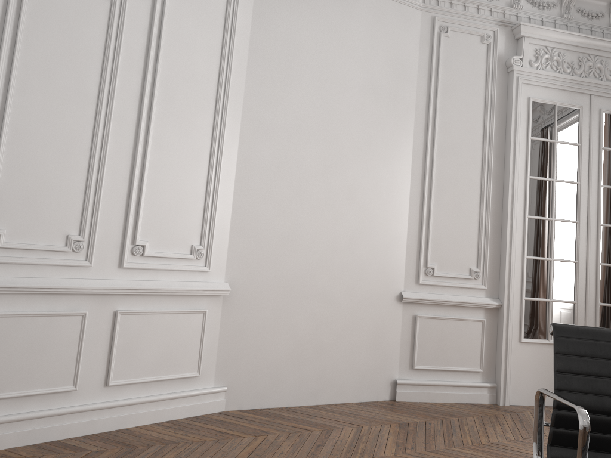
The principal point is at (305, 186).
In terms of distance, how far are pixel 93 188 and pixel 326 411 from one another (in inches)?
83.6

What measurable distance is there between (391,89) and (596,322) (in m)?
2.58

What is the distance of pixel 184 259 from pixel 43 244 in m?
0.83

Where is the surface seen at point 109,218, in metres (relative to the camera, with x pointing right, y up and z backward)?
(-1.09, -0.18, -2.95)

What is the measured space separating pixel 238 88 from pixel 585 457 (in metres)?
2.91

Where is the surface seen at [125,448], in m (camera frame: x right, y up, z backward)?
(-0.92, -1.33, -2.68)

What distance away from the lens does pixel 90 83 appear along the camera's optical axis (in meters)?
2.89

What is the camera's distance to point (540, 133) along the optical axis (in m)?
4.46

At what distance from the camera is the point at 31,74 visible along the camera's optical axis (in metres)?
2.69

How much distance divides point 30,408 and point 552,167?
4.11 meters

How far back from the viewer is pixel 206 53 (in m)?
3.41

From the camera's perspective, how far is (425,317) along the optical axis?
13.5 feet

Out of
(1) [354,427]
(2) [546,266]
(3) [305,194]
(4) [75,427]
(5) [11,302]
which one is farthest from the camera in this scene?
(2) [546,266]

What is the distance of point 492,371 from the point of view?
4218 mm

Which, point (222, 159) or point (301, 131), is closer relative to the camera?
point (222, 159)

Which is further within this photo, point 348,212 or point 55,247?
point 348,212

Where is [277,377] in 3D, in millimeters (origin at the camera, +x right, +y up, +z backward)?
(-193, -1300, -3587)

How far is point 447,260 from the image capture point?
13.9 ft

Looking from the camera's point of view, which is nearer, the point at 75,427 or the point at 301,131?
the point at 75,427

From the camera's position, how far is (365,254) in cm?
398

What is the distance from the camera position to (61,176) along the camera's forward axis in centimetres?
278

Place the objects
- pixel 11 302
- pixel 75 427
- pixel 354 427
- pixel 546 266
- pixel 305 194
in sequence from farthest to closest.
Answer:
pixel 546 266 > pixel 305 194 > pixel 354 427 > pixel 75 427 > pixel 11 302

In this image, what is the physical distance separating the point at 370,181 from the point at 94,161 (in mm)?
2022
